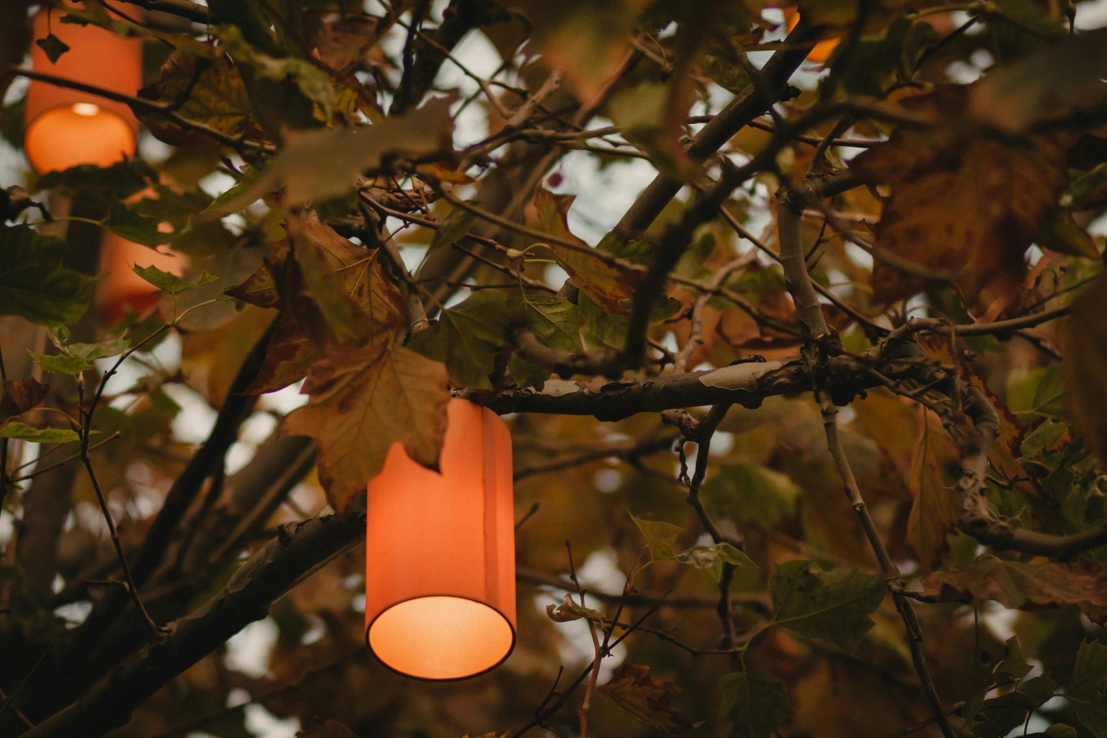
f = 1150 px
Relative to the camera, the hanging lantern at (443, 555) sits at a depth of 106.9 cm.
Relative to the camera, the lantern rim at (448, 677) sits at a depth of 116.6 cm.
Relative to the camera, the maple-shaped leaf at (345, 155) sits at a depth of 84.2 cm.
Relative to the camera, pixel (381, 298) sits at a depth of 119.7 cm.
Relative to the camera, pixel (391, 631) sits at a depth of 118.6 cm.
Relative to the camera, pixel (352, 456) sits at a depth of 102.1 cm.
